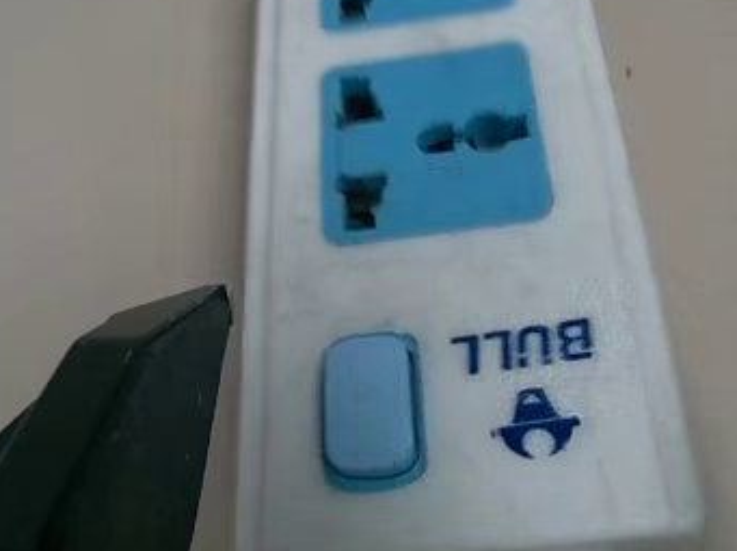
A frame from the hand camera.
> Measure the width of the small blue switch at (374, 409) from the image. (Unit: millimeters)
13 mm
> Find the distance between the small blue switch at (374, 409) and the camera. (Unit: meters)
0.113 m
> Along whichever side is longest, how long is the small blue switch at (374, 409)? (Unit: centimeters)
2.0 cm
